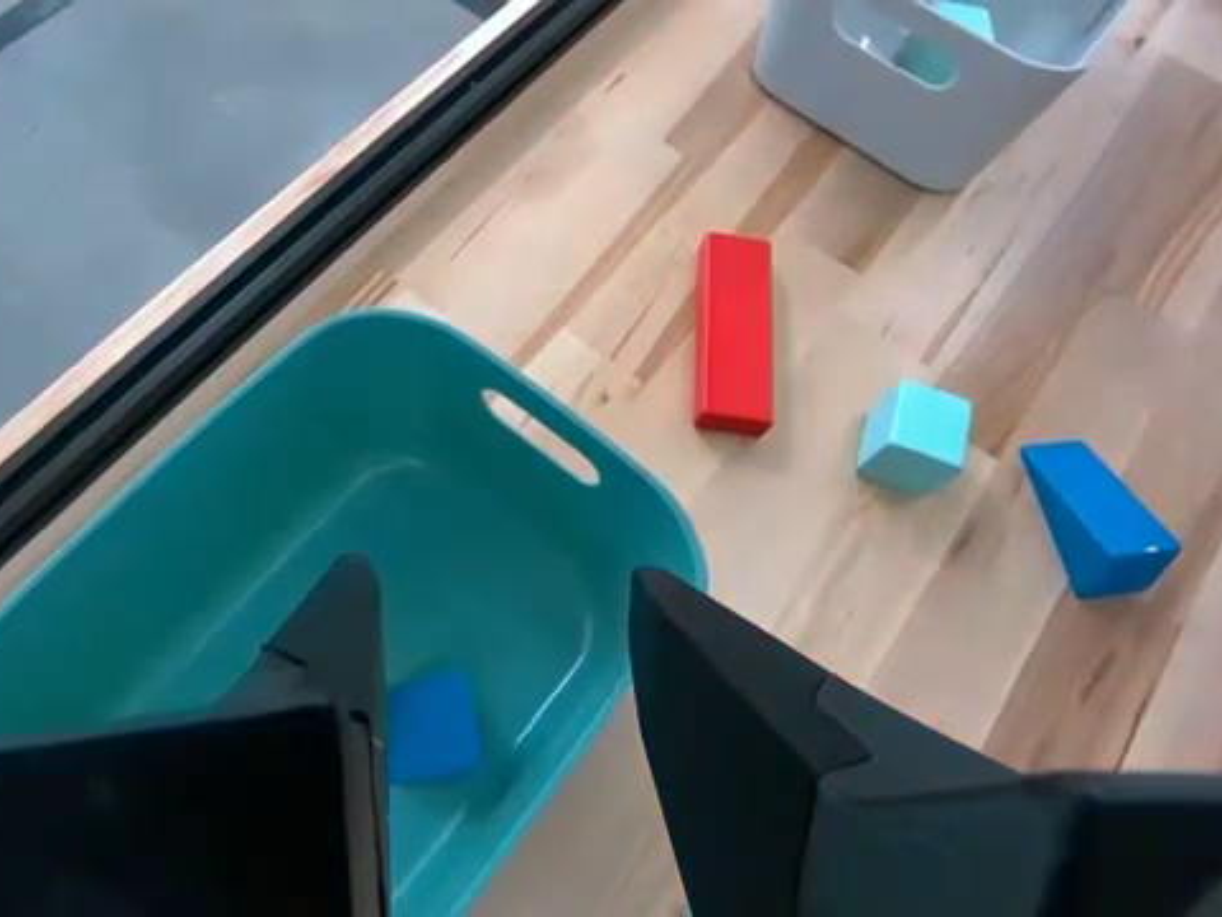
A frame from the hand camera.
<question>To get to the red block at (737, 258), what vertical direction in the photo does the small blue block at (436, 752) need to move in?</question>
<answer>up</answer>
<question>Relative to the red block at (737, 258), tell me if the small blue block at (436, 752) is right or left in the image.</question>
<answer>left</answer>
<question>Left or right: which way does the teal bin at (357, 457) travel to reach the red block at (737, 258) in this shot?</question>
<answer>right</answer>
